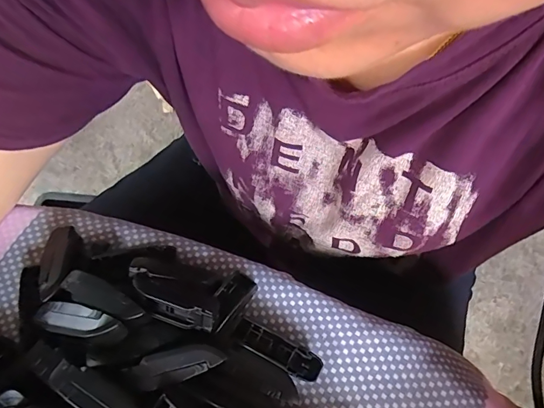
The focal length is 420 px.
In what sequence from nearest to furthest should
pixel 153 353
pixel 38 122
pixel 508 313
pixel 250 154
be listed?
pixel 153 353 → pixel 38 122 → pixel 250 154 → pixel 508 313

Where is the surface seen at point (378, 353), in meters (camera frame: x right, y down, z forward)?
(0.064, 0.090, 0.248)

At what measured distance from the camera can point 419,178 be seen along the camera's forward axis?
234 mm

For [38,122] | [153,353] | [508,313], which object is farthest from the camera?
[508,313]

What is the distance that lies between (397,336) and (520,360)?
0.947 m

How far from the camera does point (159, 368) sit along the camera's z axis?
217mm

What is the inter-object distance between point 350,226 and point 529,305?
96.8 centimetres

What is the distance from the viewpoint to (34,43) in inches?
8.67

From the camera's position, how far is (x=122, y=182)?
58.7cm

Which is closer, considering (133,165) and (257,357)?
(257,357)

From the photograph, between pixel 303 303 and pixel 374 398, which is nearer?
pixel 374 398

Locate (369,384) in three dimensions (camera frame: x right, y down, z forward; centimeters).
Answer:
(5.7, 10.6, 24.0)

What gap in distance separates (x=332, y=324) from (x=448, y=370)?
75mm

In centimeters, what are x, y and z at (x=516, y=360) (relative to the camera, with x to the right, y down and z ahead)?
(58.5, 37.6, 98.2)

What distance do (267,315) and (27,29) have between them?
200 millimetres

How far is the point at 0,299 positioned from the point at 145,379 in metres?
0.127

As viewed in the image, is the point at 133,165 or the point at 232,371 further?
the point at 133,165

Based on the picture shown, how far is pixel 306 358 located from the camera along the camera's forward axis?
240 millimetres

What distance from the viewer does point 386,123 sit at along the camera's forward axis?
8.89 inches

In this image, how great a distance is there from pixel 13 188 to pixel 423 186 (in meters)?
0.256

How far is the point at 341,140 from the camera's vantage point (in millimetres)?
254

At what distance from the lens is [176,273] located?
0.261m

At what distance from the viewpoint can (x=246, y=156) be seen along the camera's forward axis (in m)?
0.287
